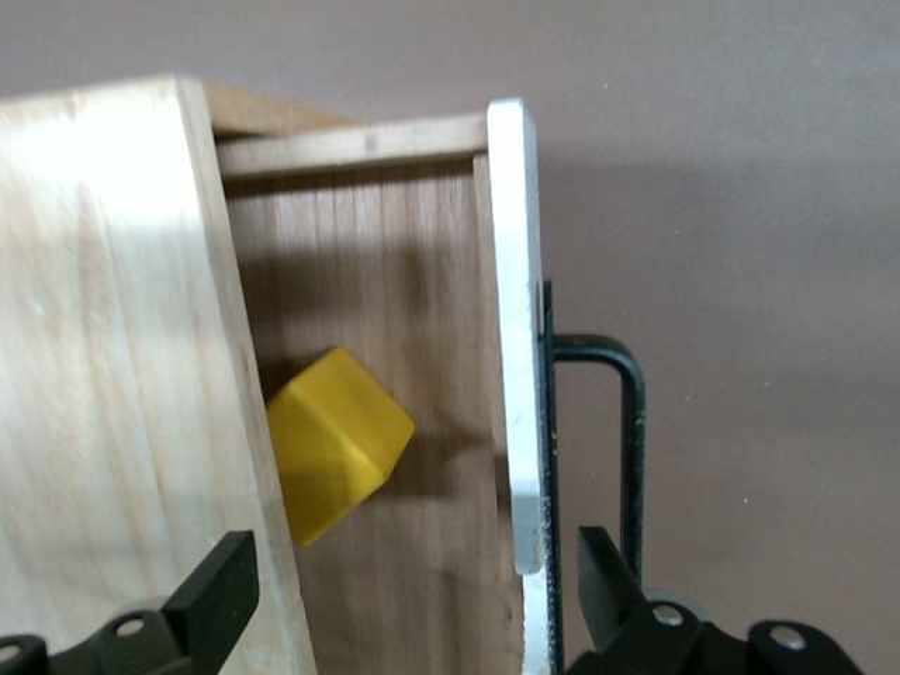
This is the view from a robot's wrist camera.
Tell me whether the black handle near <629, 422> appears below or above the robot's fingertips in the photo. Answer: In the photo, the black handle near <629, 422> is above the robot's fingertips.
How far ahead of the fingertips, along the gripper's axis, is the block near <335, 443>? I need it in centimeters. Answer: 2.1 cm more.
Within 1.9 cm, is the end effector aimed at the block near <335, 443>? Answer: no
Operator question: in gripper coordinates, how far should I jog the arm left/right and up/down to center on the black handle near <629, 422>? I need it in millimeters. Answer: You'd move 69 mm right and 30 mm up.
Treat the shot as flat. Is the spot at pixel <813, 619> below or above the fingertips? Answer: The spot at pixel <813, 619> appears below the fingertips in the shot.
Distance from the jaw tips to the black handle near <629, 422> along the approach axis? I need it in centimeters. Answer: 1.8 cm or so.
